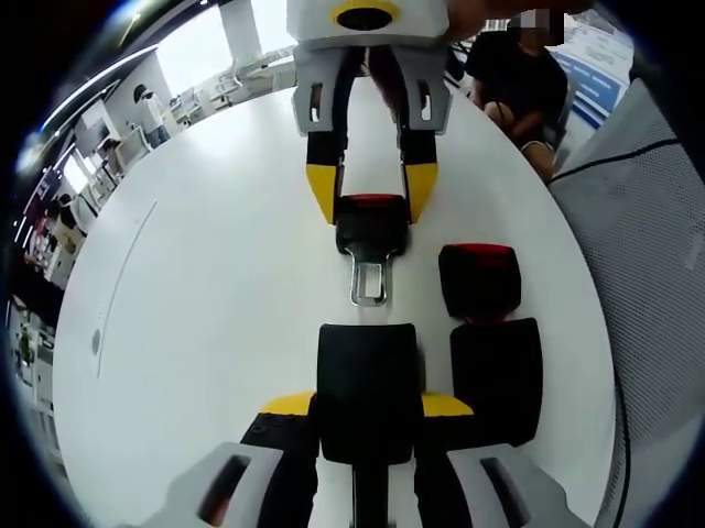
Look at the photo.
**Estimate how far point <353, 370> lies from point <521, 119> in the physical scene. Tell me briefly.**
approx 1.123 m

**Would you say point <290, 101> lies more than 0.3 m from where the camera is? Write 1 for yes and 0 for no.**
1

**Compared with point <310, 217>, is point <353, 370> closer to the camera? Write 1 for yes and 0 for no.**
1

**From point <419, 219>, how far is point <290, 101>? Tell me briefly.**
It's about 0.433 m.

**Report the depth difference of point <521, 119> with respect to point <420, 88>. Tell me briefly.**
By about 0.534 m.

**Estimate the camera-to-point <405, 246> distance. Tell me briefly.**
Close to 0.169 m.

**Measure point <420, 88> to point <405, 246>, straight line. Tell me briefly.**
They're about 0.113 m apart.

